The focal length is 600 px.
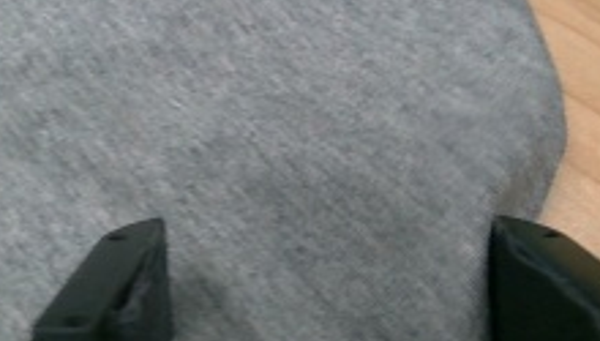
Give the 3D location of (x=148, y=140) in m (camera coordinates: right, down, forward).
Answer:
(-0.026, -0.005, 0.103)

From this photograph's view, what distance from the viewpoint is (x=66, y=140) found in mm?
103

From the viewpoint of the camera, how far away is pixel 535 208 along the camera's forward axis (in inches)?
4.04

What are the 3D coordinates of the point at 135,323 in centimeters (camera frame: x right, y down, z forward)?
(-1.9, 1.8, 6.8)

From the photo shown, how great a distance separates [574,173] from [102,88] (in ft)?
0.305

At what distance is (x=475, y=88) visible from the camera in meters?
0.109

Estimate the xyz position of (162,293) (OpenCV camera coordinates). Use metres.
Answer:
(-0.020, 0.018, 0.083)

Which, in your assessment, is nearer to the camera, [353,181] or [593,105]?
[353,181]

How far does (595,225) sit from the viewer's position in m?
0.117

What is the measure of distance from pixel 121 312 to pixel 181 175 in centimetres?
3.6

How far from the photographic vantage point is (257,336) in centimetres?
8.6

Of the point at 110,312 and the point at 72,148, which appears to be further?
the point at 72,148

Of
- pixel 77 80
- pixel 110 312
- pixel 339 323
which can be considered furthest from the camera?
pixel 77 80

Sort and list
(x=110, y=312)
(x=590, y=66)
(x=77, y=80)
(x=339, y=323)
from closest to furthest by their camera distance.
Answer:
(x=110, y=312) < (x=339, y=323) < (x=77, y=80) < (x=590, y=66)

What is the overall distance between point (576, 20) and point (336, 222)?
0.084m

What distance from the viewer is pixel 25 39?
11.7 centimetres

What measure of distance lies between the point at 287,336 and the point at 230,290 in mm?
11

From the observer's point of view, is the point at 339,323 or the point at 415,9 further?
the point at 415,9

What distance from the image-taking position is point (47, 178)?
9.9 cm

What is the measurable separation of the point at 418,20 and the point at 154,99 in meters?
0.055

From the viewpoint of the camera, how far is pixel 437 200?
0.314 feet

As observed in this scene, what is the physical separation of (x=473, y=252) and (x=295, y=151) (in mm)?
33

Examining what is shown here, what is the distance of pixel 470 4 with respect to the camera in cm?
12.6
